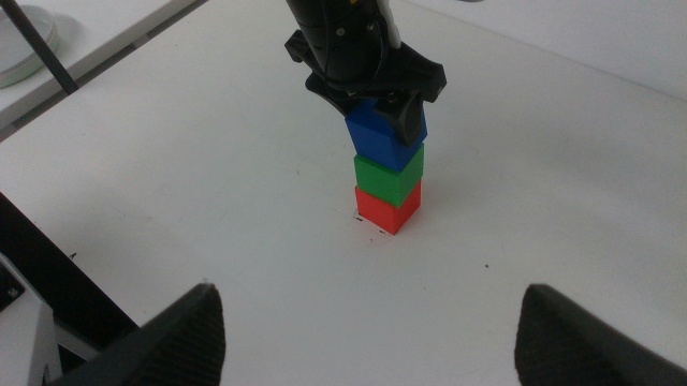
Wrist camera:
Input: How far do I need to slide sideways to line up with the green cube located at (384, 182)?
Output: right 31 mm
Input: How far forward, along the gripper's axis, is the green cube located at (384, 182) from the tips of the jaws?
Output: 336 mm
